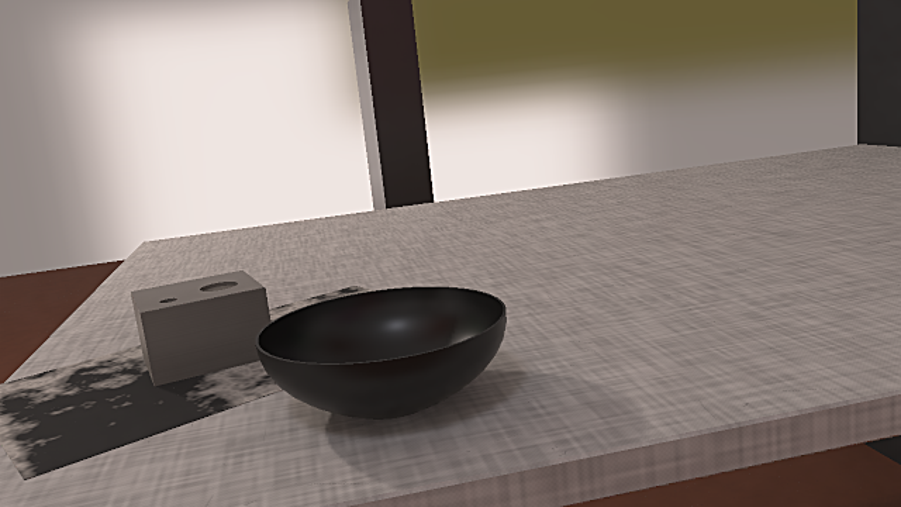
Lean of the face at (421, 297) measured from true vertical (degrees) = 9
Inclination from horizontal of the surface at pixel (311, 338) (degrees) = 59
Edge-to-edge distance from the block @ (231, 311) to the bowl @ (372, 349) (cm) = 7.5
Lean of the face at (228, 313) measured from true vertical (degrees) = 0
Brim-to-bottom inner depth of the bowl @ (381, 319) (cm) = 5.4
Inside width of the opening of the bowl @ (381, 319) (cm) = 16.0
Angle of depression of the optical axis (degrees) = 12
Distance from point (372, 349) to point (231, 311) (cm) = 12.6
